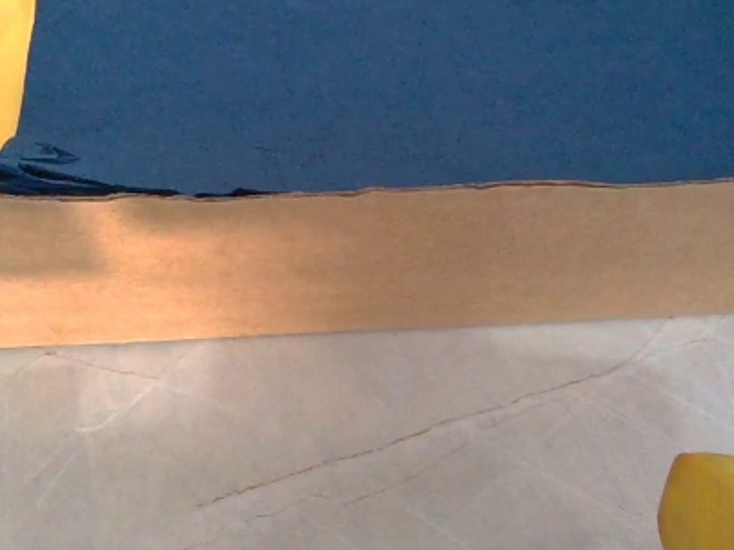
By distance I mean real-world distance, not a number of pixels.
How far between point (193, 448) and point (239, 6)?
106 mm

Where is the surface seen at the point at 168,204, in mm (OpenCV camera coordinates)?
(-33, -12, 115)

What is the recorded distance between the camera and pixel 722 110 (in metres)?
0.15

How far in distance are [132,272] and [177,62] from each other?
5.5 centimetres

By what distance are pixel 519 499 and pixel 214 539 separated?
0.06m

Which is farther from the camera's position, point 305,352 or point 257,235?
point 305,352

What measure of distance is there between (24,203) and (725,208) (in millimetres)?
125

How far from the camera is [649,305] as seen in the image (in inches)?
6.69

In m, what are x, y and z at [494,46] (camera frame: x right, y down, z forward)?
(0.030, -0.055, 0.172)

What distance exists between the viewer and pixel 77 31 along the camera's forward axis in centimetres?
16.4

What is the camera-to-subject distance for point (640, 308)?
17.1cm

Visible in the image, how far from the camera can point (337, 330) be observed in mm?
163

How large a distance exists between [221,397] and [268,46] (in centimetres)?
8.2

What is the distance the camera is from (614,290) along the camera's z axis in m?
0.16

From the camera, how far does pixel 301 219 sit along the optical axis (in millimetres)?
123

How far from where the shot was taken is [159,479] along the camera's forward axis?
0.14m

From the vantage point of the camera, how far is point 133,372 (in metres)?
0.15

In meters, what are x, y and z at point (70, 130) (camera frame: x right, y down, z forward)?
(-0.063, -0.031, 0.145)

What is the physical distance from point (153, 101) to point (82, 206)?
0.150ft

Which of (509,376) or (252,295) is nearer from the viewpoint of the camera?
(252,295)
